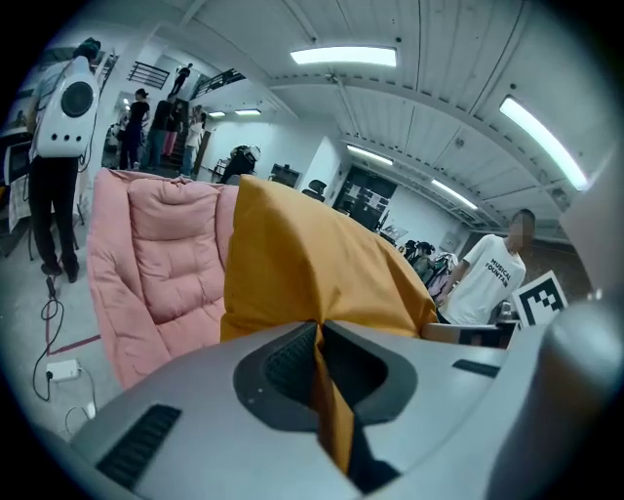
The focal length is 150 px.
The depth of the spot at (366, 128) is 253 centimetres.
The camera is separated from the pillow near (302, 269) by 11 centimetres.
Of the spot at (234, 330) and the spot at (299, 120), the shallower in depth is the spot at (234, 330).
The estimated depth of the spot at (272, 126) from the camera is 308 centimetres.
The camera sees the spot at (292, 301) at a depth of 11 centimetres.
The estimated distance from the spot at (292, 301) to the pillow near (302, 269) is 3 centimetres.
The distance between the camera and the spot at (194, 168) comes out to 295 centimetres.
In this image, the depth of the spot at (408, 159) is roughly 272 centimetres.
